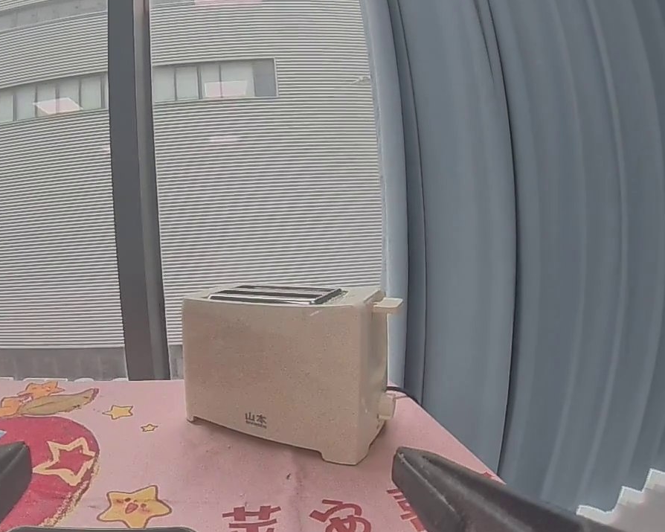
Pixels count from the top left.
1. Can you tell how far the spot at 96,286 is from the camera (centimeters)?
about 87.8 cm
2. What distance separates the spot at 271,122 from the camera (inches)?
about 36.7 in
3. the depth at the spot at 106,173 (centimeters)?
about 85.9 cm
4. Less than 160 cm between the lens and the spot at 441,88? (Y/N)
Y
